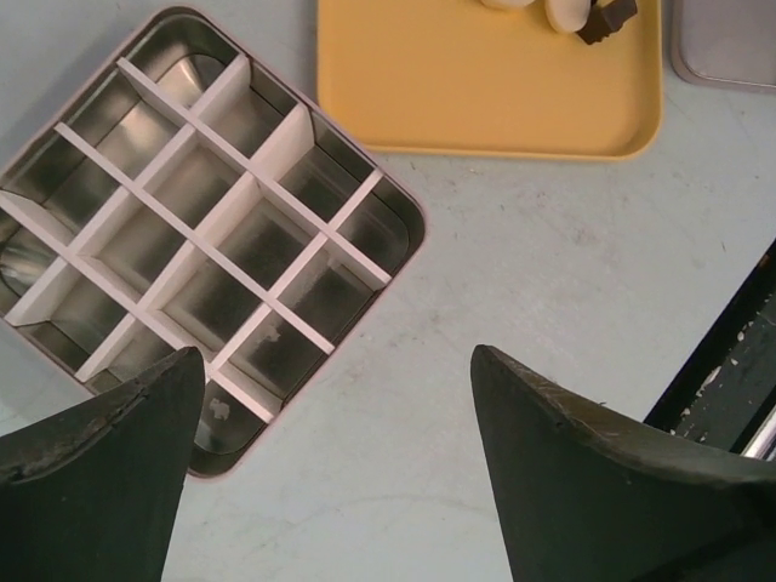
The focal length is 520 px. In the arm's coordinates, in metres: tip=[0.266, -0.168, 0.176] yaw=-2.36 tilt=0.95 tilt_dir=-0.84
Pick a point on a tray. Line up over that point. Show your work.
Tray: pixel (269, 223)
Going straight down, the gripper lands at: (321, 342)
Error right in the image: about -0.030 m
Error up in the image: about 0.069 m
Image right, in the arm's axes = (cos(yaw), sin(yaw)) = (cos(-2.36), sin(-2.36)) = (-0.710, -0.704)
Image up, in the arm's axes = (-sin(yaw), cos(yaw)) = (0.704, -0.710)
Move = error right * image right + error up * image up = -0.030 * (-0.710, -0.704) + 0.069 * (0.704, -0.710) = (0.070, -0.028) m
Goal = tip + move = (0.266, -0.168) + (0.070, -0.028) = (0.336, -0.196) m
Distance to move = sqrt(0.070^2 + (-0.028)^2) = 0.075 m
Lined up already (within 0.02 m)? 0.075 >= 0.02, so no
